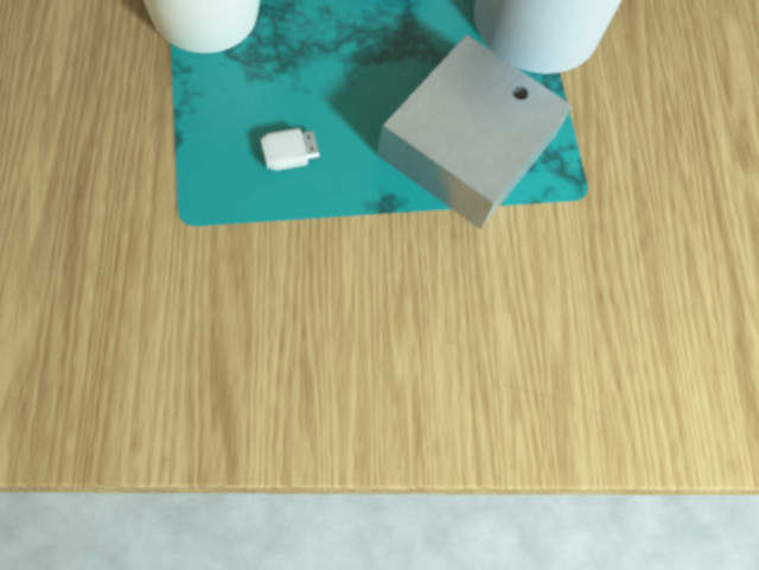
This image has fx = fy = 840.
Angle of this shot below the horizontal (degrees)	67
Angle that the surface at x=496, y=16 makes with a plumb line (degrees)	0
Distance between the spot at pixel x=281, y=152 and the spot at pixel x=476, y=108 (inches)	6
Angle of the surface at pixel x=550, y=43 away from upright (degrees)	0
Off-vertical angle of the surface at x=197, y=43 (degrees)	8
